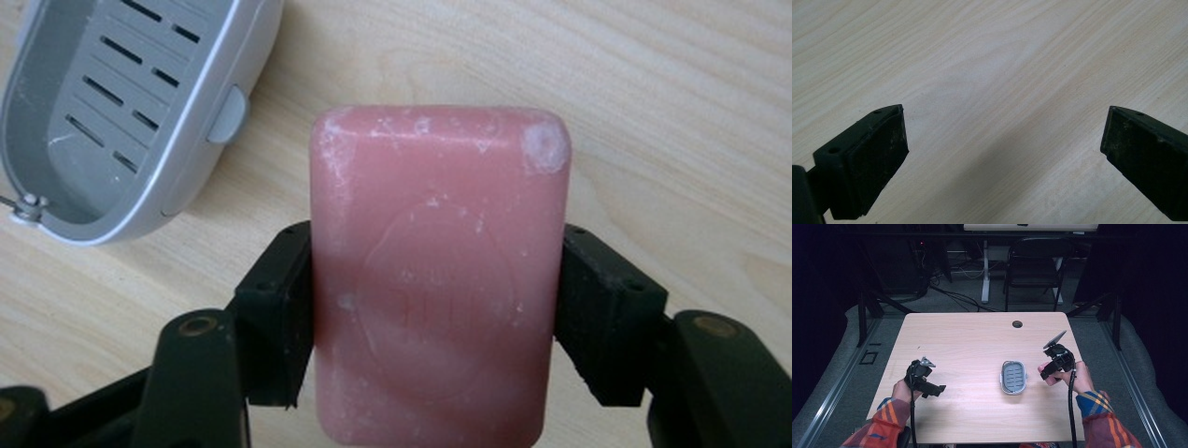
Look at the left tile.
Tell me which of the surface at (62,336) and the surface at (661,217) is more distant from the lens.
The surface at (62,336).
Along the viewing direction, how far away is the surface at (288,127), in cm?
Around 18.0 cm.
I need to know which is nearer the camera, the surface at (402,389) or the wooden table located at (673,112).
The surface at (402,389).
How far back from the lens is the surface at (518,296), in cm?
Around 7.5 cm.
